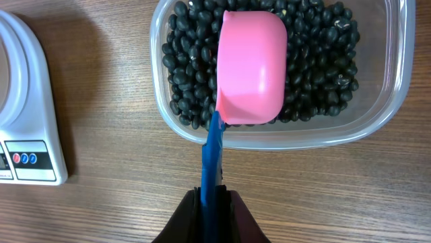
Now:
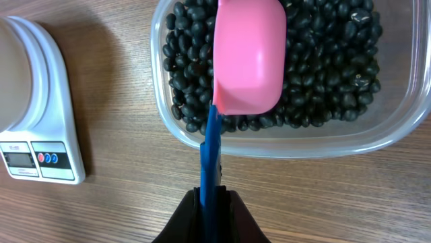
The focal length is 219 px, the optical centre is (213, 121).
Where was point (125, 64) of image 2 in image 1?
[113, 61]
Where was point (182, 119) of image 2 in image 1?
[180, 114]
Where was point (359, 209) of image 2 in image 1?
[338, 196]
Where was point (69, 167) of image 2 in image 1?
[50, 167]
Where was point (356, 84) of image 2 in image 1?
[338, 83]
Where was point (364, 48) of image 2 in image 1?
[345, 51]
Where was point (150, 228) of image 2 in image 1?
[138, 227]
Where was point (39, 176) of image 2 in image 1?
[13, 178]
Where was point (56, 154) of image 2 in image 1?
[35, 154]
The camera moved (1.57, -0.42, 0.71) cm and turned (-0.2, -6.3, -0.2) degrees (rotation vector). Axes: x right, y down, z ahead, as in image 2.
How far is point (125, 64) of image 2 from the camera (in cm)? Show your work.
In image 1: (113, 61)
Lens distortion: small
Corrected for the turn = (113, 61) rotated by (0.2, 6.3, 0.2) degrees = (141, 62)
Disparity in x = 141 - 125 = 16 px
Pixels from centre = 141 - 213 = -72 px
Depth = (focal length * move right - pixels from centre * move ahead) / disparity = (219 * 1.57 - (-72) * 0.71) / 16 = (343.83 - (-51.12)) / 16 = 394.95 / 16 = 24.7 cm
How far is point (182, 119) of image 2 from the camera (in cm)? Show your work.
In image 1: (180, 114)
Lens distortion: small
Corrected for the turn = (180, 114) rotated by (0.2, 6.3, 0.2) degrees = (204, 113)
Disparity in x = 204 - 182 = 22 px
Pixels from centre = 204 - 213 = -9 px
Depth = (focal length * move right - pixels from centre * move ahead) / disparity = (219 * 1.57 - (-9) * 0.71) / 22 = (343.83 - (-6.39)) / 22 = 350.22 / 22 = 15.9 cm
